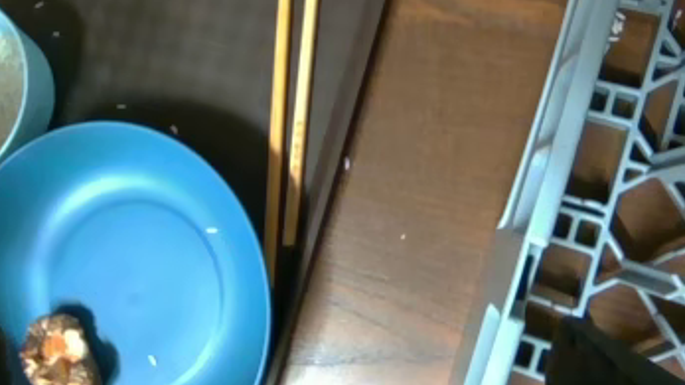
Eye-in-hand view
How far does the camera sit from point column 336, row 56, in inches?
Roughly 14.6 in from the viewpoint.
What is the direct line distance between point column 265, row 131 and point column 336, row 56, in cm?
It comes to 6.0 cm.
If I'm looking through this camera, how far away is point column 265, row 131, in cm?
It's roughly 37.5 cm from the lens.
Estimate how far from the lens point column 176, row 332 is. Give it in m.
0.378 m or so.
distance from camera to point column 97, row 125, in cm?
Maybe 34.6 cm.
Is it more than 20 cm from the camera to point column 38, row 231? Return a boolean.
True
